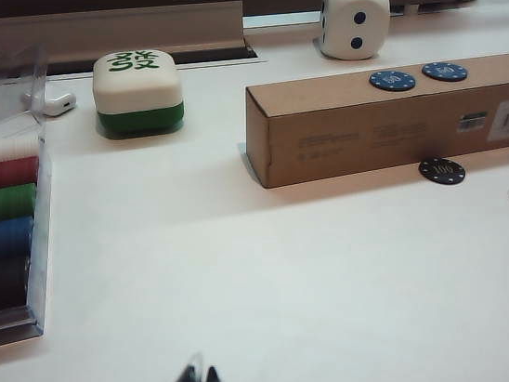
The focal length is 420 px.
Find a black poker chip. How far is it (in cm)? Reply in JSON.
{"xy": [442, 170], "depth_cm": 37.9}
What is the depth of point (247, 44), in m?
0.66
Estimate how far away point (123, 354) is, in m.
0.24
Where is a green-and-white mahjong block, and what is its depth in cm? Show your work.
Pixel: (139, 92)
Edge pixels: (93, 99), (181, 87)
Size in the image = √((181 − 93)² + (99 − 87)²) = 89 px
Physical size ≈ 8.5 cm
Depth = focal length × physical size / size in the image = 420 × 8.5 / 89 = 40.1 cm
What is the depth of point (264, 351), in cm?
24.4
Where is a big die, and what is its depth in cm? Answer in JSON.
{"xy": [355, 21], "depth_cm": 56.2}
